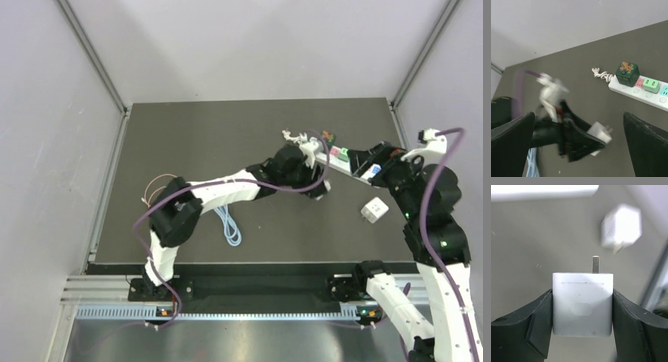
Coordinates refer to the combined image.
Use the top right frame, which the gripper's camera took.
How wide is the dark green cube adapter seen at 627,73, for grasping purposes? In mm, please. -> About 76 millimeters
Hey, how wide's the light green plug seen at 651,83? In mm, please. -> About 50 millimeters
